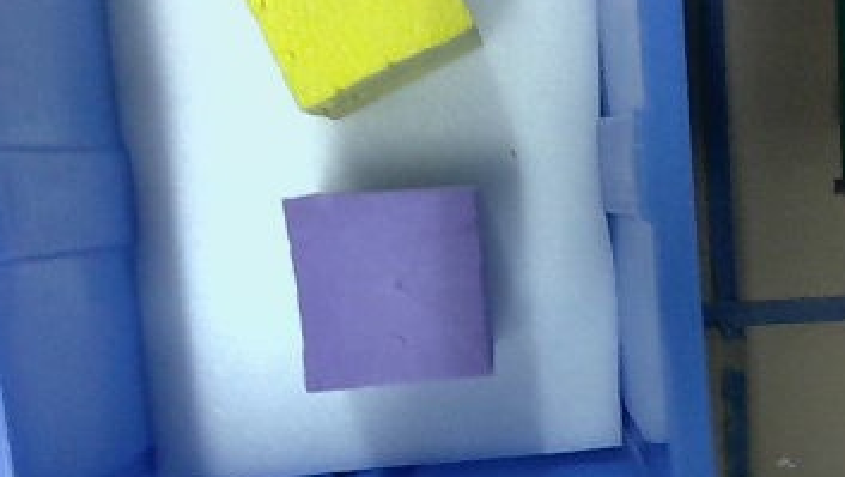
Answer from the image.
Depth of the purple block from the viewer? ~34.3 cm
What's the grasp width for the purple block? ~5.6 cm
